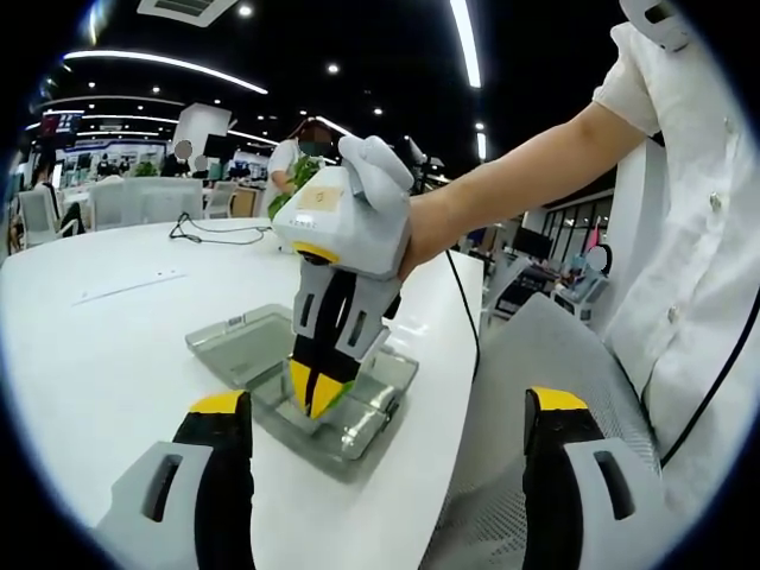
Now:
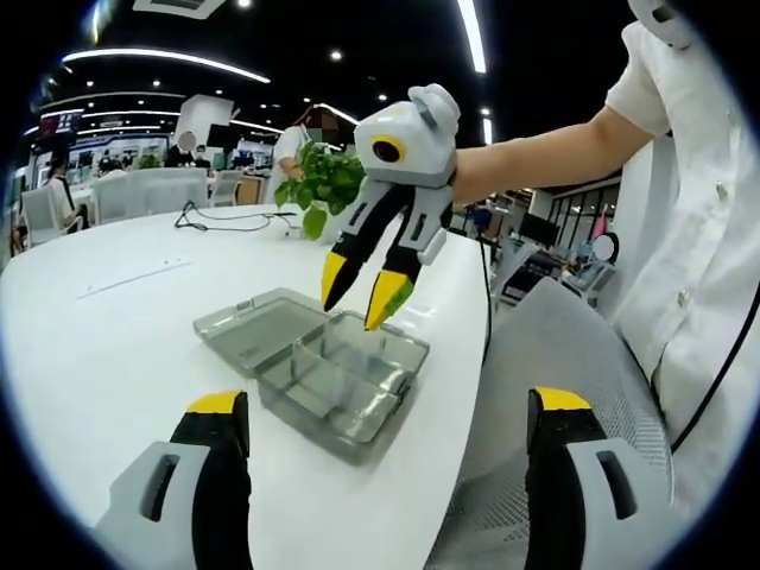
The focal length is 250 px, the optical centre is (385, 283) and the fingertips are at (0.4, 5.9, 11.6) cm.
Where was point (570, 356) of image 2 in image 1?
[561, 372]
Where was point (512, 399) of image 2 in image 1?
[504, 413]
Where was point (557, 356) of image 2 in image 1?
[548, 372]
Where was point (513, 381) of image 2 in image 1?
[505, 396]
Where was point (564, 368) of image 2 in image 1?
[556, 380]
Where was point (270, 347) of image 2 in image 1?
[260, 363]
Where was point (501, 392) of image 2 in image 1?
[493, 407]
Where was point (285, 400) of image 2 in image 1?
[275, 416]
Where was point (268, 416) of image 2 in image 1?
[259, 430]
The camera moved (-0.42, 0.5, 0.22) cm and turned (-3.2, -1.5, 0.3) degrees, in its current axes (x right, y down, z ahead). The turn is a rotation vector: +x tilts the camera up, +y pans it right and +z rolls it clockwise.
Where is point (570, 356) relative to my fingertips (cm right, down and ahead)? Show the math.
Match in image 1: (561, 372)
Lens distortion: too large to triangulate
Depth ≈ 22.2 cm
Right of the camera ≈ 21.4 cm
Down from the camera ≈ 8.4 cm
Offset = (right, down, depth) − fingertips = (21.4, 8.4, 22.2) − (0.4, 5.9, 11.6) = (21.0, 2.5, 10.6) cm
Would the fingertips close on that exact spot? no
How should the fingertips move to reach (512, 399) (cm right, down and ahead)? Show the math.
Match in image 1: (504, 413)
Lens distortion: too large to triangulate
Depth ≈ 25.4 cm
Right of the camera ≈ 15.5 cm
Down from the camera ≈ 14.2 cm
Offset = (right, down, depth) − fingertips = (15.5, 14.2, 25.4) − (0.4, 5.9, 11.6) = (15.1, 8.3, 13.8) cm
Would the fingertips close on that exact spot? no
